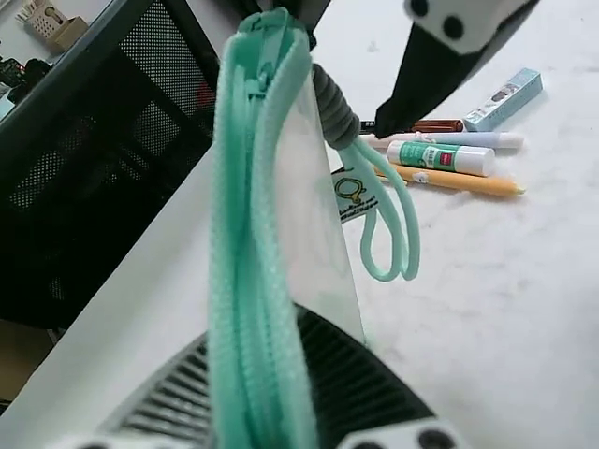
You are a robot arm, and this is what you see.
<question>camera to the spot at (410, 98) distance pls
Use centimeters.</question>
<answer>Depth: 14.6 cm.</answer>
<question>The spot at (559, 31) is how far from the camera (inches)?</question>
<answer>Close to 12.2 in.</answer>
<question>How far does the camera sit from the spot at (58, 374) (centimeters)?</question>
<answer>Its depth is about 48.8 cm.</answer>
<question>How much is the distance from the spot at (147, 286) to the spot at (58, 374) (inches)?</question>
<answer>~6.0 in</answer>
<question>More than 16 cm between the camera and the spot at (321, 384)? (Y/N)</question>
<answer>N</answer>
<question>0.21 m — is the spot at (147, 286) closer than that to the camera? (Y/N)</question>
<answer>N</answer>
